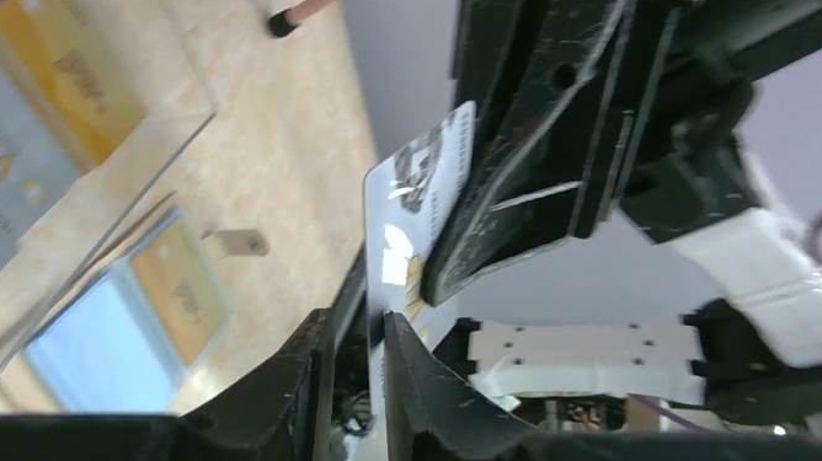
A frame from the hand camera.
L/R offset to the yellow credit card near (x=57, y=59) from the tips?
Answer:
Best guess: 14.4 cm left.
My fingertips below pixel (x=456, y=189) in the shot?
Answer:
Yes.
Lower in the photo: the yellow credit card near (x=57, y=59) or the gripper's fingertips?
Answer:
The gripper's fingertips are lower in the photo.
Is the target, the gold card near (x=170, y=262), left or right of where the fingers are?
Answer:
Pretty sure it's left.
